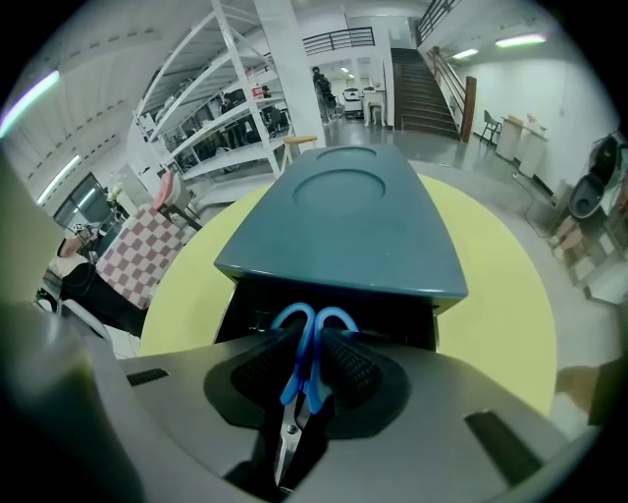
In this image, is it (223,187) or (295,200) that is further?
(223,187)

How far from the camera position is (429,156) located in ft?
3.844

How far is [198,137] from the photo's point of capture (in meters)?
1.042

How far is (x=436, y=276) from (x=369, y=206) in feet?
0.214

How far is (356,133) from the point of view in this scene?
208.9cm

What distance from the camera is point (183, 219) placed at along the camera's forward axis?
1.045 meters

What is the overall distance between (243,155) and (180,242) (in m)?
1.017

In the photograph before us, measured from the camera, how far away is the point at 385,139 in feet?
5.420

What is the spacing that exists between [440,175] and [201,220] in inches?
120.71

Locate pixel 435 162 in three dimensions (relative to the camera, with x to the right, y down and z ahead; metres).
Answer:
(1.224, -0.901, 1.077)

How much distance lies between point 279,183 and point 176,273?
24.8 centimetres

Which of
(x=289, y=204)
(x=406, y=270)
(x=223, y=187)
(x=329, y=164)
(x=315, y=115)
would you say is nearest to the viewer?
(x=406, y=270)

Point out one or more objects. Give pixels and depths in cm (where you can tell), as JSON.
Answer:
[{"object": "scissors", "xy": [295, 373]}, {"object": "container", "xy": [353, 226], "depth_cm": 8.6}]

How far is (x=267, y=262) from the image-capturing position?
0.085 metres

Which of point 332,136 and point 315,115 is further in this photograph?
point 332,136

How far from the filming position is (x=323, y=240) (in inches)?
3.33

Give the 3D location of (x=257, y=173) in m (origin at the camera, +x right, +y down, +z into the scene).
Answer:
(-0.812, -1.182, 1.961)

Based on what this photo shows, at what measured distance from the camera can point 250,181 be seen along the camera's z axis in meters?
1.873
